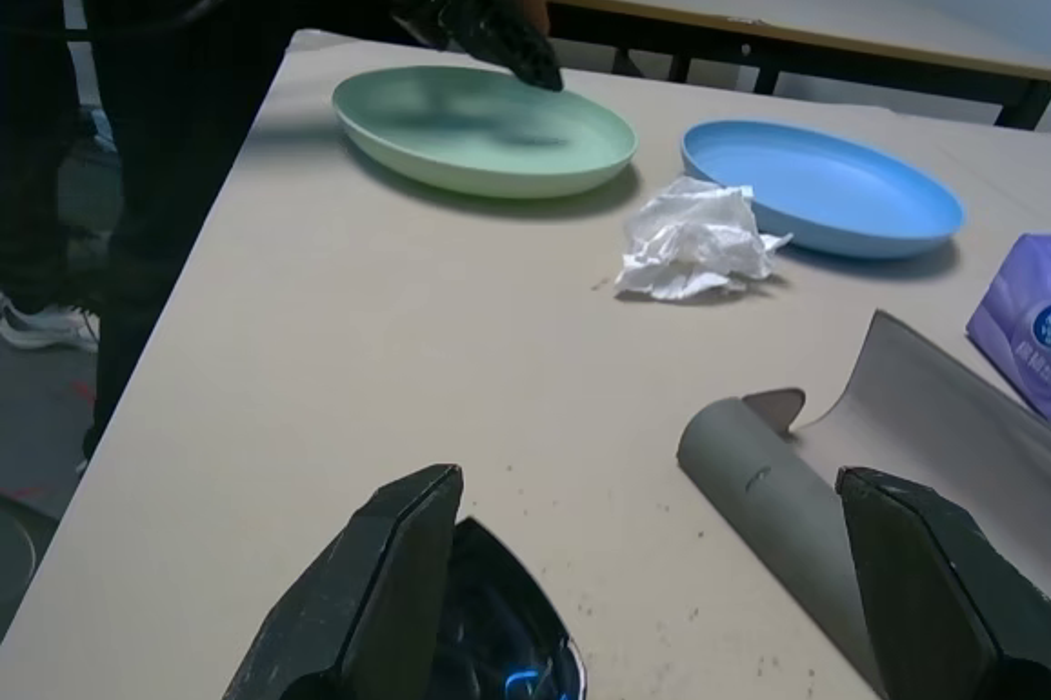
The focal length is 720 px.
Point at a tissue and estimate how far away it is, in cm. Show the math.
Position in the image: (697, 242)
Edge pixels: (697, 294), (716, 183)
Size in the image = sqrt((716 - 697)^2 + (294 - 183)^2) = 113 px
Physical size ≈ 5.7 cm
Distance from the camera = focal length * physical size / size in the image = 720 * 5.7 / 113 = 36.3 cm
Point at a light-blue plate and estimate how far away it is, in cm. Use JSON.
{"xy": [846, 200], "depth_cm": 49.6}
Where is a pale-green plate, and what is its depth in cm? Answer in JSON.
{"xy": [466, 130], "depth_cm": 47.7}
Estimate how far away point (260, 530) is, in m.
0.200
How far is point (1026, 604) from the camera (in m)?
0.082
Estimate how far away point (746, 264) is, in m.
0.362
